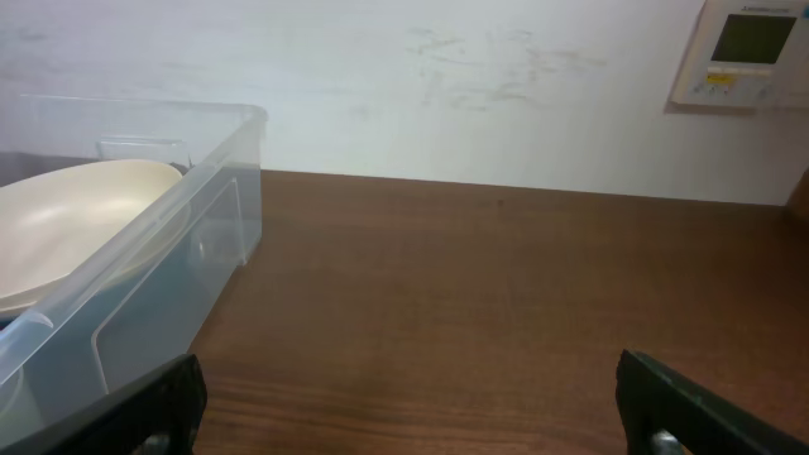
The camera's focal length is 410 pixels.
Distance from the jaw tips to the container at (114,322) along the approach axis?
~0.096 m.
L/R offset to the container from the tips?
Left 0.148 m.
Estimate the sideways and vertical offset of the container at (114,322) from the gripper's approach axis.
Left 0.148 m, then down 0.061 m.
